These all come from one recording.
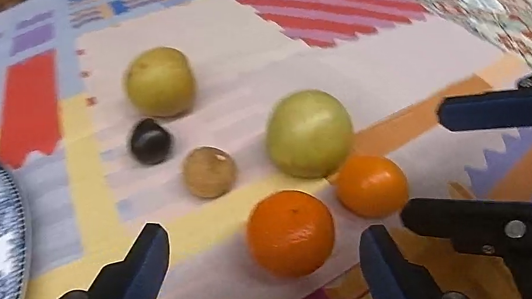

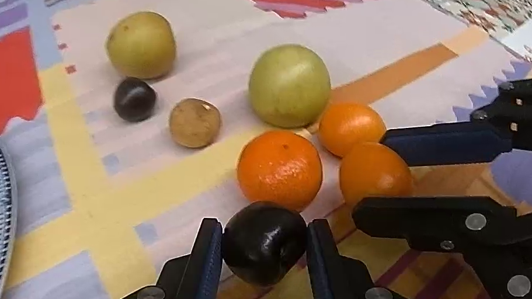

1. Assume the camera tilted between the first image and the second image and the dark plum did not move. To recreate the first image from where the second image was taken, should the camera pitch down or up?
Down.
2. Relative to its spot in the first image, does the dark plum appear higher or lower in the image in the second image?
Lower.
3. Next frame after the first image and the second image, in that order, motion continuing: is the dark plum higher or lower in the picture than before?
Lower.
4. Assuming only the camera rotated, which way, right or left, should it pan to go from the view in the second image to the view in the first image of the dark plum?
Right.
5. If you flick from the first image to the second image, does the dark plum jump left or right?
Right.
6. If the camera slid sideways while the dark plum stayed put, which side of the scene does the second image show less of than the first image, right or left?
Right.
